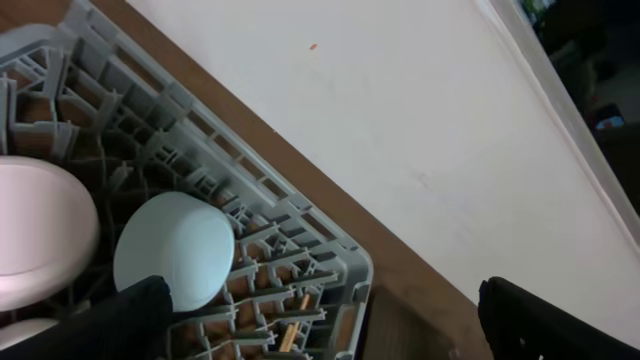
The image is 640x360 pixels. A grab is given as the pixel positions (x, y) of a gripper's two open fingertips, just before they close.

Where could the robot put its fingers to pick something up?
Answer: [[77, 103], [135, 114]]

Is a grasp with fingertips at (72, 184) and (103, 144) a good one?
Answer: No

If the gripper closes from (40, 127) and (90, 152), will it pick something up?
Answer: Yes

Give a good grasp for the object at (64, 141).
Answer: [[47, 158], [81, 128]]

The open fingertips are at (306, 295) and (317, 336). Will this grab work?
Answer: Yes

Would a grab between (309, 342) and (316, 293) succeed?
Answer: Yes

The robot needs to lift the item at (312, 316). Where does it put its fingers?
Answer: [[307, 302], [315, 329]]

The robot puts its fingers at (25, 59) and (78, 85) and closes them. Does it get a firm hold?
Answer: Yes

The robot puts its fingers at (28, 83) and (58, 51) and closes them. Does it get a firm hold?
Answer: Yes

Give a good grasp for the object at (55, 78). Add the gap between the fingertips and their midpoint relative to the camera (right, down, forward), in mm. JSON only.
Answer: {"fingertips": [[22, 42], [82, 98]], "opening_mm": 67, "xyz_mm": [-265, -108, 317]}

